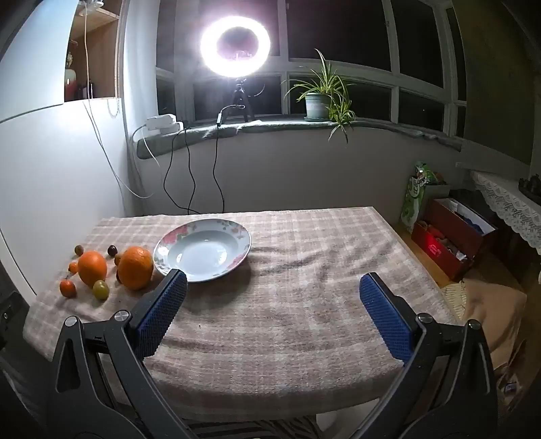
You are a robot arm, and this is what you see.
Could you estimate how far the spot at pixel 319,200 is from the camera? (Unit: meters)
0.813 meters
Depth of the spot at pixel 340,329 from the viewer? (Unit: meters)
0.221 meters
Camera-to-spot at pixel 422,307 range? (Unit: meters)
0.222 meters
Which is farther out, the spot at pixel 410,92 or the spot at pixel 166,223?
The spot at pixel 410,92
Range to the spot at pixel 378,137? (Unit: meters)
0.697 meters
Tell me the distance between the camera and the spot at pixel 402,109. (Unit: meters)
1.311 meters
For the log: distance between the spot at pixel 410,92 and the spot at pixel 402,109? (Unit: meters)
0.189 meters
